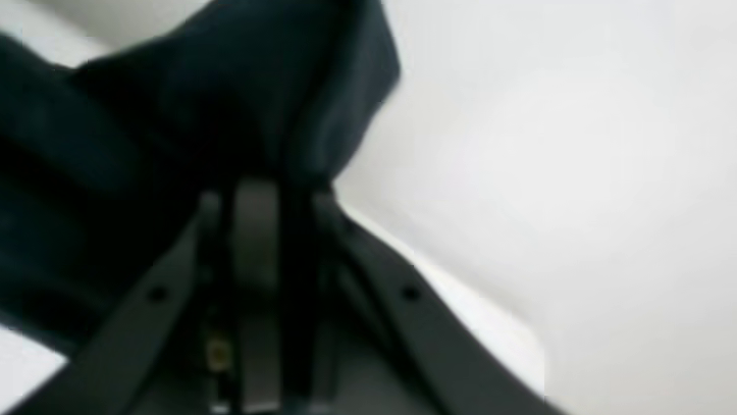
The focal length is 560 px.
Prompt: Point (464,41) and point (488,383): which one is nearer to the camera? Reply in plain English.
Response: Between point (464,41) and point (488,383), the one that comes first in depth is point (488,383).

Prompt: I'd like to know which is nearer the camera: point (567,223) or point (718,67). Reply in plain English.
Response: Of the two, point (567,223) and point (718,67), the one nearest the camera is point (718,67).

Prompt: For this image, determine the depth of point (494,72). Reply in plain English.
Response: The camera's distance to point (494,72) comes out to 19.3 in.

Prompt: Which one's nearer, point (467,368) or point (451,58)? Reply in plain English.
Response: When point (467,368) and point (451,58) are compared by distance to the camera, the closer is point (467,368).

